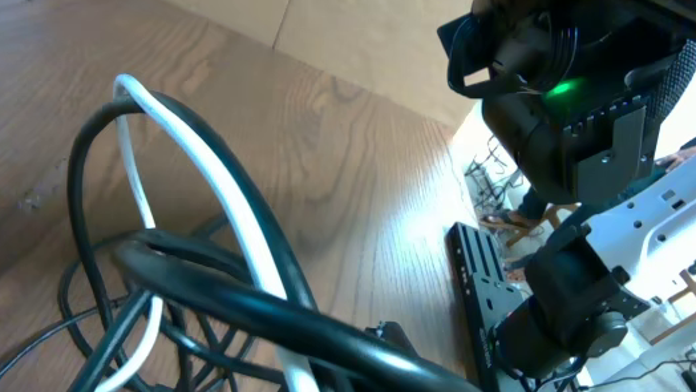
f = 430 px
Q1. How far back from the point at [51, 378] is the point at [160, 21] along the optical axis?
(1) 29.1 centimeters
(2) 42.6 centimeters
A1. 2

Q2. Which of these is closer to the viewer: the point at [12, 87] or the point at [501, 172]?
(1) the point at [501, 172]
(2) the point at [12, 87]
A2. 2

Q3. What's the z-distance of the point at [9, 186] from the camera?
(1) 55.4 centimeters
(2) 36.4 centimeters
A3. 2

Q4. How much distance separates the camera from the point at [652, 209]?
(1) 30.5 centimeters
(2) 44.7 centimeters
(3) 20.8 centimeters
A4. 1

Q5. How far is the point at [12, 87] from the point at [652, 209]?
(1) 60.0 centimeters
(2) 130.8 centimeters
(3) 88.6 centimeters
A5. 1

Q6. How far is the point at [375, 64] from me, looking through this camera?
(1) 40.4 centimeters
(2) 82.2 centimeters
A6. 2

